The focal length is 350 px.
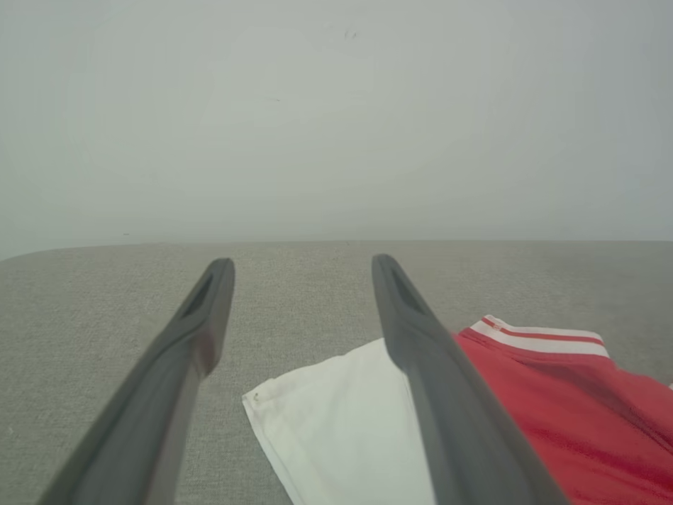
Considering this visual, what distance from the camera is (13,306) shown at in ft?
1.050

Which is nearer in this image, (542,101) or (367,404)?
(367,404)

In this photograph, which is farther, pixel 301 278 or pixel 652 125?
pixel 652 125

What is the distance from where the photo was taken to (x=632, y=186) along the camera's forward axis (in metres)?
0.671

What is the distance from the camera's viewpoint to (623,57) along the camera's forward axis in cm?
54.6

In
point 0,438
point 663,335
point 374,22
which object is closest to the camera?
point 0,438

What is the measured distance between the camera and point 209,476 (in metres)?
0.202

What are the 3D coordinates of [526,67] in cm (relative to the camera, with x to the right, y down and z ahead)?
(29.5, -28.8, 53.5)

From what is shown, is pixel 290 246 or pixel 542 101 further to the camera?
pixel 542 101

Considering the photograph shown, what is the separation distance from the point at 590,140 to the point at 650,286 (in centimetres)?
32.2

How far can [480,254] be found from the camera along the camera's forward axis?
0.456 m

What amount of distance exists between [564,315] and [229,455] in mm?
325

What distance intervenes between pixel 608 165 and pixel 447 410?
77.4 centimetres

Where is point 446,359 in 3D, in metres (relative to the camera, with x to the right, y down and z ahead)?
(0.022, 0.022, 0.071)

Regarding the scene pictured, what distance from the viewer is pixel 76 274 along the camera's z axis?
372mm

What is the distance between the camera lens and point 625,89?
0.574 m

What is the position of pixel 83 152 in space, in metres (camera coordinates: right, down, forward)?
(-0.398, -0.158, 0.515)

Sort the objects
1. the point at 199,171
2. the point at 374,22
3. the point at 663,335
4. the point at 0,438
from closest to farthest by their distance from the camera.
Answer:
the point at 0,438 < the point at 663,335 < the point at 374,22 < the point at 199,171

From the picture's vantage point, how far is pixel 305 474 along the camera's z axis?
207 mm

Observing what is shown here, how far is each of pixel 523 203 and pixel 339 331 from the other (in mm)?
514

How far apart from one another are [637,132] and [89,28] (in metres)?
0.895

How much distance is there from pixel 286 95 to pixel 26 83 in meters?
0.375

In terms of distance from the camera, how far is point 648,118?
605 millimetres
